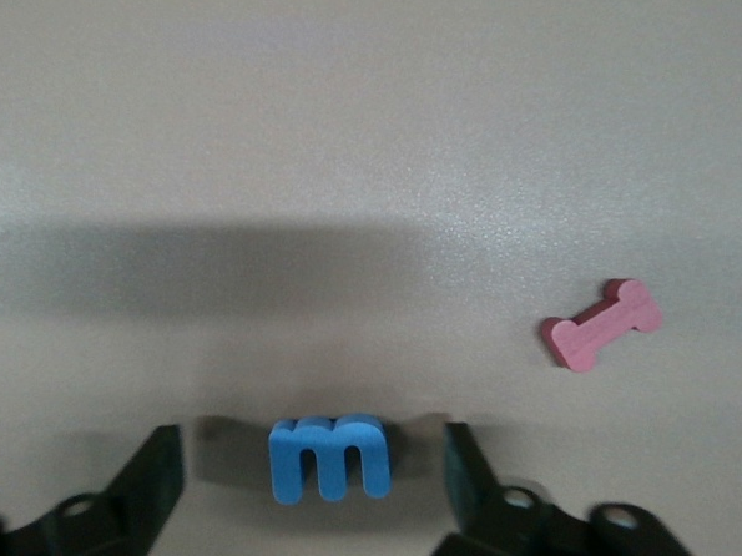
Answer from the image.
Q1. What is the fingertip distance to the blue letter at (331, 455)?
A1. 1.9 centimeters

